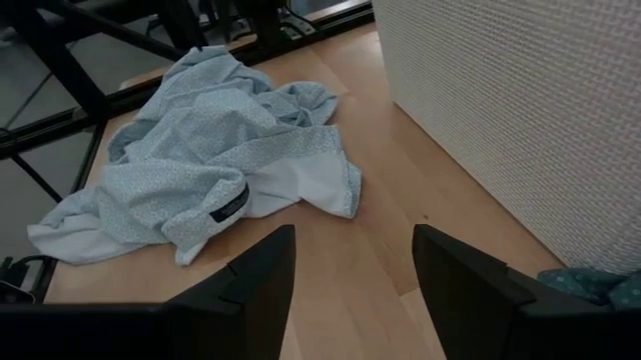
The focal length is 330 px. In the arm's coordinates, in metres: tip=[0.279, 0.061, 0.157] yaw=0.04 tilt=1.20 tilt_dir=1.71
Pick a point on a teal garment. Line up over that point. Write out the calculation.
Teal garment: at (604, 288)
Going straight down, the gripper lands: below the picture
Gap right in the picture ≈ 0.141 m
Gap up in the picture ≈ 0.038 m
Picture right, in the arm's axes = (cos(yaw), sin(yaw)) = (cos(0.04), sin(0.04)) = (0.999, 0.040)
Picture up, in the arm's axes = (-sin(yaw), cos(yaw)) = (-0.040, 0.999)
Move = gap right * picture right + gap up * picture up = 0.141 * (0.999, 0.040) + 0.038 * (-0.040, 0.999) = (0.139, 0.044) m
New position = tip + move = (0.279, 0.061) + (0.139, 0.044) = (0.418, 0.105) m
Distance to move = sqrt(0.139^2 + 0.044^2) = 0.146 m
Lined up before moving (within 0.02 m)? 0.146 >= 0.02, so no
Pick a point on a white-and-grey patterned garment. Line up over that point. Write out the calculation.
White-and-grey patterned garment: at (225, 151)
Going straight down, the gripper lands: below the picture
Gap right in the picture ≈ -0.152 m
Gap up in the picture ≈ 0.228 m
Picture right, in the arm's axes = (cos(yaw), sin(yaw)) = (cos(0.04), sin(0.04)) = (0.999, 0.040)
Picture up, in the arm's axes = (-sin(yaw), cos(yaw)) = (-0.040, 0.999)
Move = gap right * picture right + gap up * picture up = -0.152 * (0.999, 0.040) + 0.228 * (-0.040, 0.999) = (-0.161, 0.222) m
New position = tip + move = (0.279, 0.061) + (-0.161, 0.222) = (0.118, 0.283) m
Distance to move = sqrt((-0.161)^2 + 0.222^2) = 0.274 m
Lined up before moving (within 0.02 m)? 0.274 >= 0.02, so no
